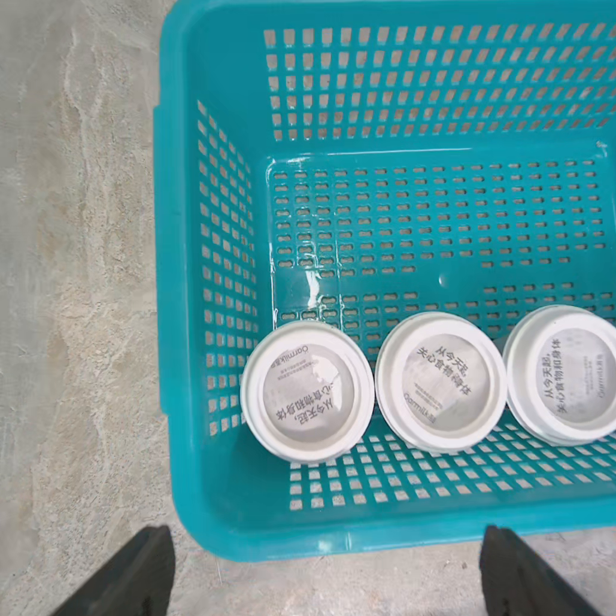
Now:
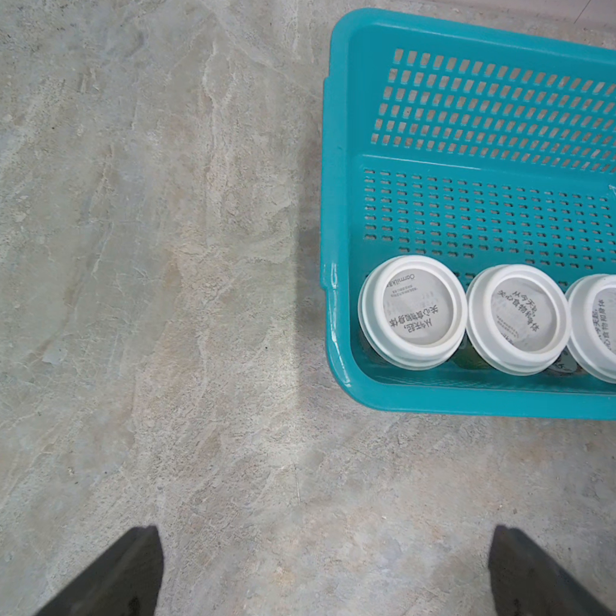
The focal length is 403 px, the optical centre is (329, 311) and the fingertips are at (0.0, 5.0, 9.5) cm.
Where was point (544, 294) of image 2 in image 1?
[475, 350]
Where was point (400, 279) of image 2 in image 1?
[289, 355]
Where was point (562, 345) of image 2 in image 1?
[497, 413]
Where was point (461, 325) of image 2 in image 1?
[364, 409]
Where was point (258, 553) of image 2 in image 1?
out of view
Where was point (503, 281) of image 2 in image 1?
[422, 340]
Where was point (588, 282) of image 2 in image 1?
[536, 323]
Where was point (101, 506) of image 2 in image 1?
[14, 609]
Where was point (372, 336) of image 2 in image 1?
[256, 433]
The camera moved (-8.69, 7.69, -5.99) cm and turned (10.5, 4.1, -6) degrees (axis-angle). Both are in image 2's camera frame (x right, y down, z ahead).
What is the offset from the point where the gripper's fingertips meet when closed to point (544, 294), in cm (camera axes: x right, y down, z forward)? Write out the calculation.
Same point in image 1: (475, 350)
Lens distortion: small
Corrected for the turn = (475, 350) rotated by (-10.5, -4.1, 6) degrees = (439, 439)
Parallax in y = 439 − 294 = 145 px
Pixels from centre = 439 − 311 = 128 px
Depth = (focal length × move down − pixels from centre × move ahead) ÷ parallax = (403 × 7.69 − 128 × (-5.99)) ÷ 145 = (3099.07 − (-766.72)) ÷ 145 = 3865.79 ÷ 145 = 26.7 cm
Right of the camera = (x − centre x) × depth ÷ focal length = (544 − 329) × 26.7 ÷ 403 = 14.2 cm
Down from the camera = (y − centre y) × depth ÷ focal length = (294 − 311) × 26.7 ÷ 403 = -1.1 cm
From the fingertips = (right, down, depth) − fingertips = (14.2, -1.1, 26.7) − (0.0, 5.0, 9.5) = (14.2, -6.1, 17.2) cm
Between the fingers? no
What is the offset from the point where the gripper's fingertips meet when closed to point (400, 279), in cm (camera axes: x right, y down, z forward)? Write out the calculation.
Same point in image 1: (289, 355)
Lens distortion: small
Corrected for the turn = (289, 355) rotated by (-10.5, -4.1, 6) degrees = (249, 427)
Parallax in x = 249 − 400 = -151 px
Pixels from centre = 249 − 329 = -80 px
Depth = (focal length × move right − pixels from centre × move ahead) ÷ parallax = (403 × (-8.69) − (-80) × (-5.99)) ÷ (-151) = (-3502.07 − 479.2) ÷ (-151) = -3981.27 ÷ (-151) = 26.4 cm
Right of the camera = (x − centre x) × depth ÷ focal length = (400 − 329) × 26.4 ÷ 403 = 4.7 cm
Down from the camera = (y − centre y) × depth ÷ focal length = (279 − 311) × 26.4 ÷ 403 = -2.1 cm
From the fingertips = (right, down, depth) − fingertips = (4.7, -2.1, 26.4) − (0.0, 5.0, 9.5) = (4.7, -7.1, 16.9) cm
Between the fingers? no
